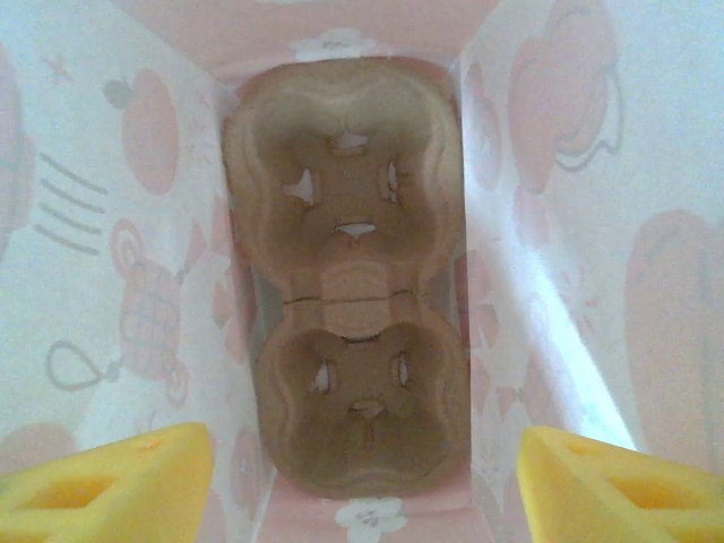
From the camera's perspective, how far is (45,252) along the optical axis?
0.09 metres

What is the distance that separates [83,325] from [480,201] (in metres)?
0.14

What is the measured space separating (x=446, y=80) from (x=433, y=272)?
0.09m

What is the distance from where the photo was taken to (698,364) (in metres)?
0.08

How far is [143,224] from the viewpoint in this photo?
0.13m

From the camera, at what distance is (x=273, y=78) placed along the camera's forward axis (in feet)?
0.64

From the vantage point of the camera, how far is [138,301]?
125 millimetres

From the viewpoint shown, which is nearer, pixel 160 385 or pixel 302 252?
pixel 160 385

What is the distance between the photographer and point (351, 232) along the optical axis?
24.5 centimetres

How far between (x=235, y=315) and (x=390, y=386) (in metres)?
0.10

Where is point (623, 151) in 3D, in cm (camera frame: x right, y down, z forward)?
(5.3, -2.5, 9.0)

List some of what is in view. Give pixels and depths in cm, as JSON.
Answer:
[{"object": "brown cup carrier", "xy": [345, 284], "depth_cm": 20.9}]

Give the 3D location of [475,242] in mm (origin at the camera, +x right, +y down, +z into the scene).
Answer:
(49, -14, 190)

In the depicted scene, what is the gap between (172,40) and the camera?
0.483 feet

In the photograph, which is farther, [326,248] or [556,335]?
[326,248]

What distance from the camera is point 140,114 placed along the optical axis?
0.13m

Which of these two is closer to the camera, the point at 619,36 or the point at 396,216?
the point at 619,36

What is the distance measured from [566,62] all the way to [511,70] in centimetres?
3.5
